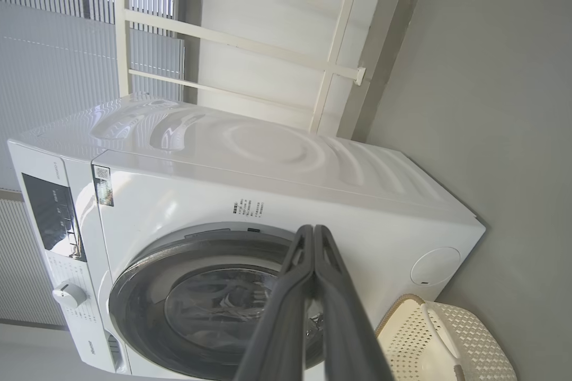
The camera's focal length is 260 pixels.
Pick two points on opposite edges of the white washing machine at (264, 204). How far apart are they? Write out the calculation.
Real size: about 82.9 cm
Edge pixels: (53, 283), (401, 154)
Apparent size = sqrt((401 - 53)^2 + (283 - 154)^2) = 371 px
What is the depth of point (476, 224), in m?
0.473
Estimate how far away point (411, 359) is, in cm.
59.8
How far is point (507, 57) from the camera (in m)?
0.513
